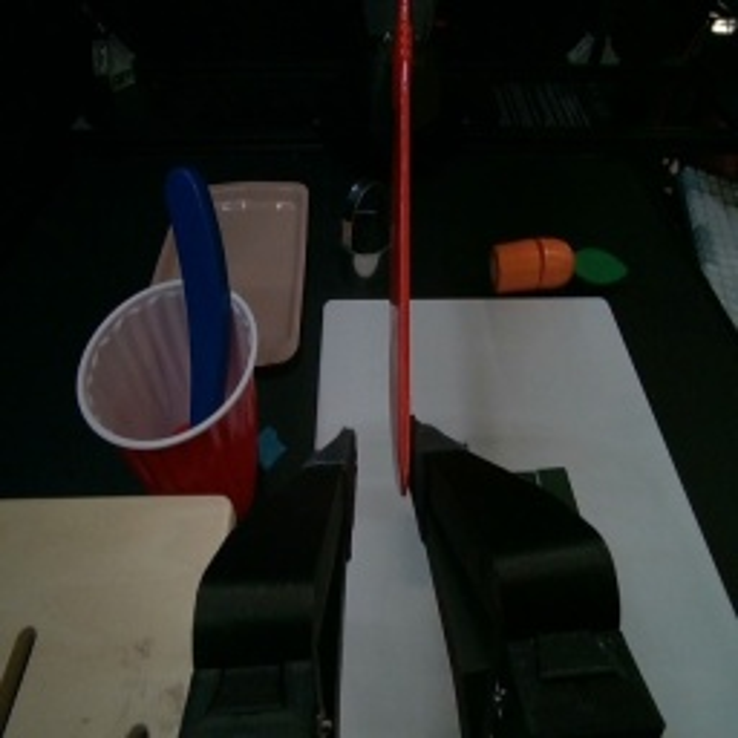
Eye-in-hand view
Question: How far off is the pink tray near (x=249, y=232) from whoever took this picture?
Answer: 51.7 cm.

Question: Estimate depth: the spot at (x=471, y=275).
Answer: 46.4 cm.

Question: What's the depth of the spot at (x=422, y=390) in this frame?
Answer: 38.0 cm.

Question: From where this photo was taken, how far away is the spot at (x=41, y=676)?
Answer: 16.8 cm.

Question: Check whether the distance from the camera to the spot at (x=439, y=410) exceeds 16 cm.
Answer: Yep.

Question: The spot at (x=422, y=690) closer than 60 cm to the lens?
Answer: Yep.

